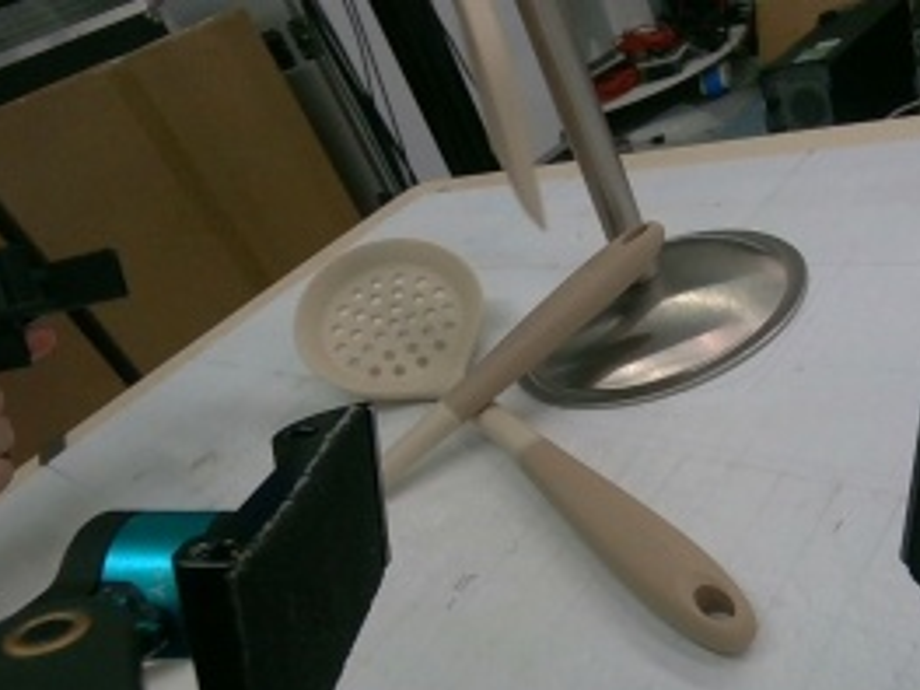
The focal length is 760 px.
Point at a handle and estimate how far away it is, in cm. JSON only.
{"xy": [683, 586], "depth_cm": 20.9}
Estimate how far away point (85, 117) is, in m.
1.746
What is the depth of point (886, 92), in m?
1.668
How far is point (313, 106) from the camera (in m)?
2.185
